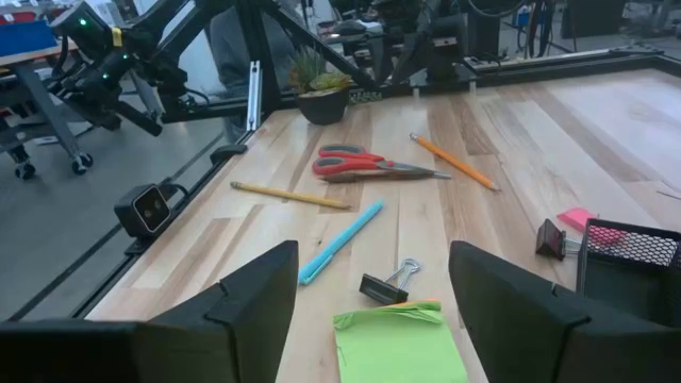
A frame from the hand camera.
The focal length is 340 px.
### Which side of the pencil at column 424, row 143 is the inner side, facing the pink eraser at column 576, row 217, in the image, left or right?
A. right
B. left
A

### Which direction, right or left, is a sideways-moving arm going if it passes over the scissors at column 344, row 157 before the pink eraser at column 576, row 217?
A. left
B. right
B

### If a sensor reports each object's distance from the lens in meters, which reading would be higher, the pink eraser at column 576, row 217 or the scissors at column 344, row 157?
A. the scissors
B. the pink eraser
A

